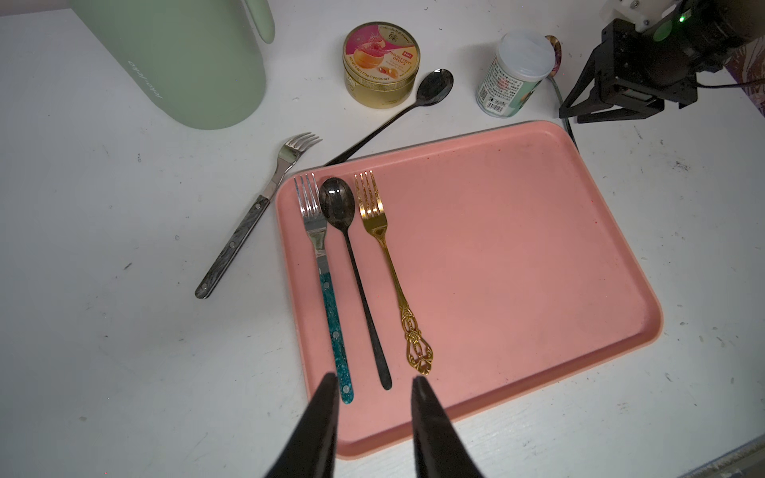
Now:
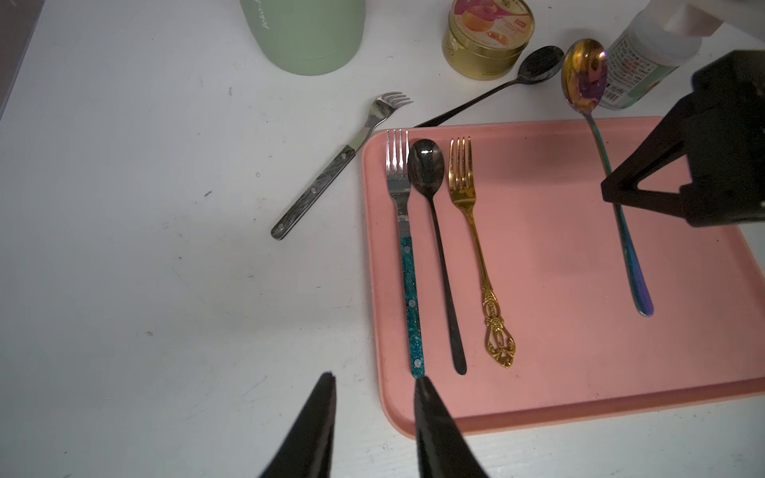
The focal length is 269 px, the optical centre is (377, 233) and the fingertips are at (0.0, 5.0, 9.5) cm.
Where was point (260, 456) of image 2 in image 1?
out of view
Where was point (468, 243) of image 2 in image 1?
[384, 268]
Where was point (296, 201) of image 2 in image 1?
[216, 258]
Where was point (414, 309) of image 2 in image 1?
[339, 339]
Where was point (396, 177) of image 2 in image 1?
[309, 218]
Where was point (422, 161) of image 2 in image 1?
[332, 200]
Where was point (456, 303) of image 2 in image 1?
[377, 325]
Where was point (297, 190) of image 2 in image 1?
[217, 247]
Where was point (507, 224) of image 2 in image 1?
[418, 242]
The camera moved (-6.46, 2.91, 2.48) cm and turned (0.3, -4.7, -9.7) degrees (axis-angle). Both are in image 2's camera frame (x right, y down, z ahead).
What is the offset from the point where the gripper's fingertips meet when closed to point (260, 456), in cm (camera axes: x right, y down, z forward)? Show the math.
In image 1: out of view, so can't triangulate
Estimated depth: about 20.9 cm
Right of the camera: about -9.1 cm
Down from the camera: about 16.3 cm
Offset = (right, down, depth) - fingertips = (-9.1, 16.3, 20.9) - (0.0, 5.0, 9.5) = (-9.1, 11.3, 11.4) cm
Would the fingertips close on that exact spot? no
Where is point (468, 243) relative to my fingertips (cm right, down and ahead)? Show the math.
In image 1: (384, 268)
Lens distortion: small
With the camera's turn undone = (384, 268) rotated by (-0.3, 4.7, 9.7) degrees = (400, 272)
Shift in x = 400 - 468 = -68 px
Pixels from centre = 400 - 377 = 23 px
Depth = (focal length * move right - pixels from centre * move ahead) / shift = (269 * (-6.46) - 23 * 2.48) / (-68) = (-1737.74 - 57.04) / (-68) = -1794.78 / (-68) = 26.4 cm
Right of the camera = (x - centre x) * depth / focal length = (468 - 377) * 26.4 / 269 = 8.9 cm
Down from the camera = (y - centre y) * depth / focal length = (243 - 233) * 26.4 / 269 = 1.0 cm
Offset = (right, down, depth) - fingertips = (8.9, 1.0, 26.4) - (0.0, 5.0, 9.5) = (8.9, -4.0, 16.9) cm
Would the fingertips close on that exact spot? no
